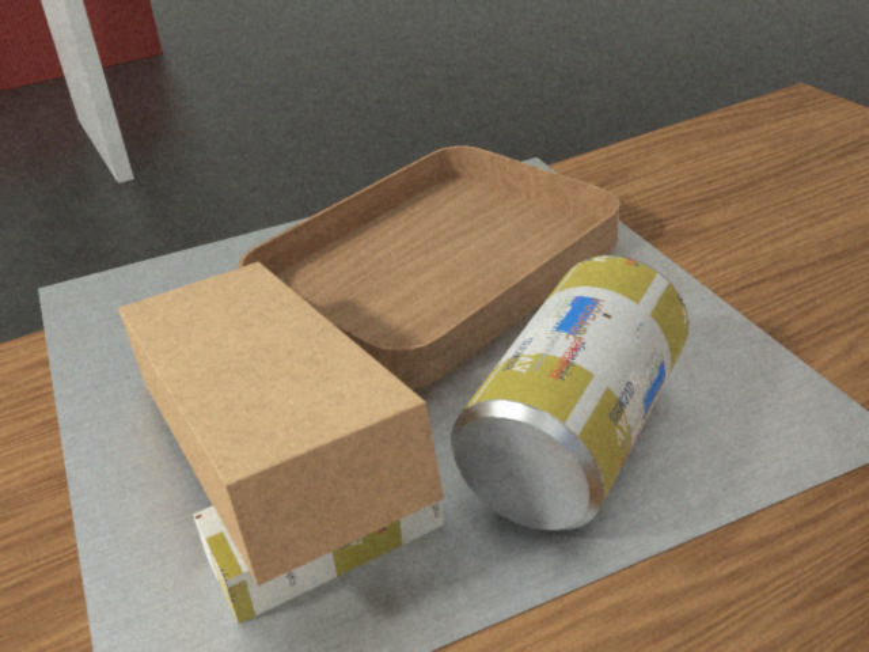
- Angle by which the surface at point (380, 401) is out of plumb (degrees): 79°
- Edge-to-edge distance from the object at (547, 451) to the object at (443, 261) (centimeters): 3cm
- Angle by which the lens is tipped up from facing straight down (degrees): 54°
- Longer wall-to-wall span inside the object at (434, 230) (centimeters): 20cm
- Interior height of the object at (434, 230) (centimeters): 2cm
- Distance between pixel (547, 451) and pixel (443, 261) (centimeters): 22cm
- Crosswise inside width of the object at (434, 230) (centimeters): 14cm
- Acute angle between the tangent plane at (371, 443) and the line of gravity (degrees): 11°
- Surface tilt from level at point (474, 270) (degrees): 0°
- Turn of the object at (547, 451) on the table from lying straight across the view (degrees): 61°
